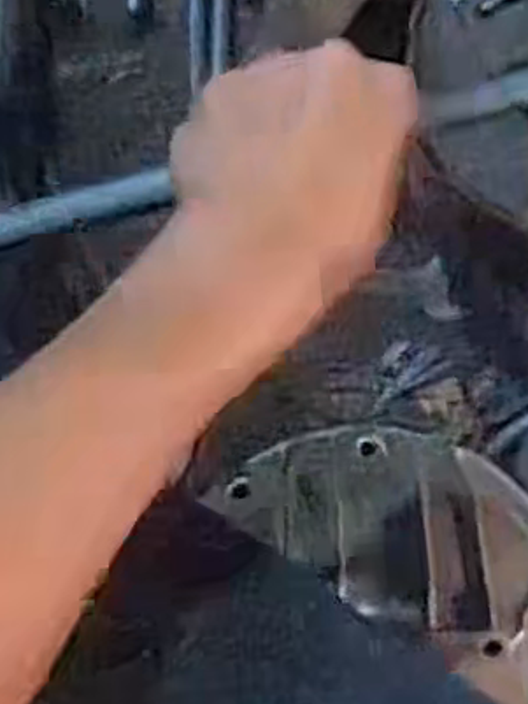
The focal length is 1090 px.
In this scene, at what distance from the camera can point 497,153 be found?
625 millimetres

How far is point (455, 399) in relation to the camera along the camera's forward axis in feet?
2.65

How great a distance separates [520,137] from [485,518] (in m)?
0.27

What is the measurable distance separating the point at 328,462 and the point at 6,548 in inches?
19.45

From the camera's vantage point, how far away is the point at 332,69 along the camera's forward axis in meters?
0.37

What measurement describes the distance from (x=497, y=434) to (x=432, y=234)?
15.5 cm

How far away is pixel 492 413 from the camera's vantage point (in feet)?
2.66

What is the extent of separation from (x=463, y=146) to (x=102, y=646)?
15.16 inches

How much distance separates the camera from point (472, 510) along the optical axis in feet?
2.40

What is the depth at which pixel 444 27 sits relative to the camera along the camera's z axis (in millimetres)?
618

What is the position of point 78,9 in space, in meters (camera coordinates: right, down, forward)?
(-0.129, -0.238, 0.754)

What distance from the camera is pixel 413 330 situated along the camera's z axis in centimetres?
80.7

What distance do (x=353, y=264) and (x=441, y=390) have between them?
44.0 cm

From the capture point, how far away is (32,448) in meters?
0.32

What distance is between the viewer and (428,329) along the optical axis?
0.81 metres

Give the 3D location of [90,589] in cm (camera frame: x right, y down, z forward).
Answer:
(-4.9, 6.7, 31.7)

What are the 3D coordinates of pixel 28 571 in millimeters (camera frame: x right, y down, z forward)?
(-65, 61, 311)
